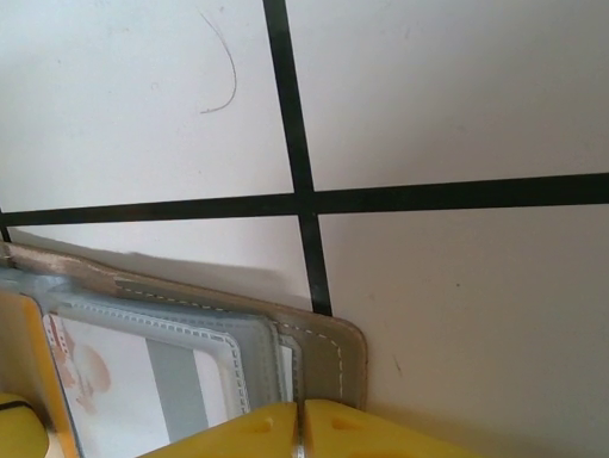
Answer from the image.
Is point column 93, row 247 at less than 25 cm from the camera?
yes

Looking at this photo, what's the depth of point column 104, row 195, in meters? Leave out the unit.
0.106

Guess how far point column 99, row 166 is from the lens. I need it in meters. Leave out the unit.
0.104

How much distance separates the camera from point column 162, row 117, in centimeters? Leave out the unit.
9.1

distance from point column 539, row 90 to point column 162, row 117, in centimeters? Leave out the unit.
6.5

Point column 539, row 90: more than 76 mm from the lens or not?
no

